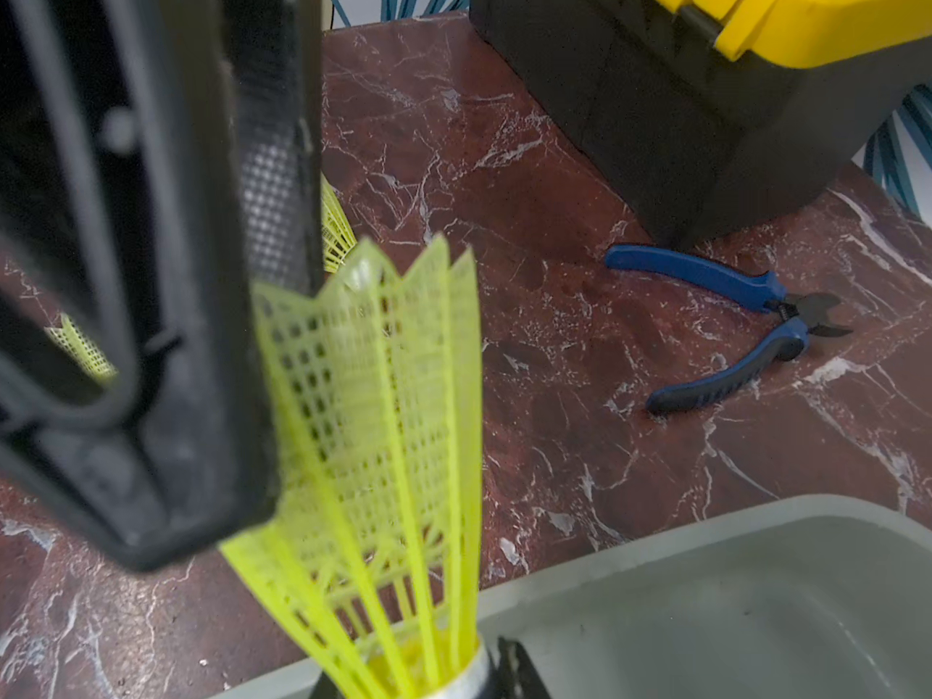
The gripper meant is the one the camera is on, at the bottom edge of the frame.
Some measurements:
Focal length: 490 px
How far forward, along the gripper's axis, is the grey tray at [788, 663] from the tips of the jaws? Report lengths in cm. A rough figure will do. 8 cm more.
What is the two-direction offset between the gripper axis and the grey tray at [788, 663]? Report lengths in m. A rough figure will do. The in-plane displacement from the gripper axis to the grey tray at [788, 663] amounts to 0.16 m to the right and 0.11 m down.
